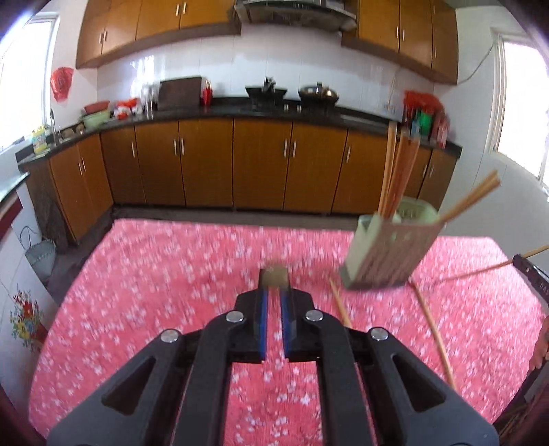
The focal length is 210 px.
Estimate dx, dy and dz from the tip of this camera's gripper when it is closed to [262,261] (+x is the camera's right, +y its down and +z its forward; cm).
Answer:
(-1.8, 2.9, 22.1)

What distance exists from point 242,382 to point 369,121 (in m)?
2.069

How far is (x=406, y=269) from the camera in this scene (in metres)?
0.294

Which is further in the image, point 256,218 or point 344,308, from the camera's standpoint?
point 256,218

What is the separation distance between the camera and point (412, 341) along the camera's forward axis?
0.225 meters

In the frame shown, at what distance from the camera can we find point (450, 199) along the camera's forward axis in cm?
144.8

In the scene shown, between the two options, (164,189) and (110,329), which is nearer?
(110,329)

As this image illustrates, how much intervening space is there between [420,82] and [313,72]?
119.6cm

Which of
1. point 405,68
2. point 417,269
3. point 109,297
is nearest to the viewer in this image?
point 109,297

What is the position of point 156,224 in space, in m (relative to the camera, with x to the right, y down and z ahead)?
(-0.249, 0.000, 0.402)

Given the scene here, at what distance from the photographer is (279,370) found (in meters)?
0.204

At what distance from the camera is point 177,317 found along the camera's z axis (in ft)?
0.802

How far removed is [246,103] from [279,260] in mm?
1705

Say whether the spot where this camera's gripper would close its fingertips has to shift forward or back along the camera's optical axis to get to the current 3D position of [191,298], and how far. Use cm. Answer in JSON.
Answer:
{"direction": "forward", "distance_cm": 14.3}

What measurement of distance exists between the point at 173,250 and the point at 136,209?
1611mm

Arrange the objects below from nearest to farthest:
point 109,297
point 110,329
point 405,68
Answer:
point 110,329 → point 109,297 → point 405,68

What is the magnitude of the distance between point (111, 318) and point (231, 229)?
0.280 meters

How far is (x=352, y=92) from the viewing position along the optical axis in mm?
1561

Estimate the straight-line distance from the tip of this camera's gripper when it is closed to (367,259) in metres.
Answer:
0.195

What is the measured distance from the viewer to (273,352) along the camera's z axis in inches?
8.76

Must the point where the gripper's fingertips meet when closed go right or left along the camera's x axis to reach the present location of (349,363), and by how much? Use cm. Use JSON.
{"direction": "right", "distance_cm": 2.2}

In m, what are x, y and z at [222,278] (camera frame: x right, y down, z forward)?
(-0.079, 0.084, 0.314)

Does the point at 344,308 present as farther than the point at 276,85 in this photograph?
No

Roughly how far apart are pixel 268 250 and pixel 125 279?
0.258 metres

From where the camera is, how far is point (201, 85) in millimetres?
1468

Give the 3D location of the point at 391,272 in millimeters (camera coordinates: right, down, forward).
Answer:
(188, 77, 293)

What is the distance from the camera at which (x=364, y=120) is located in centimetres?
166.7
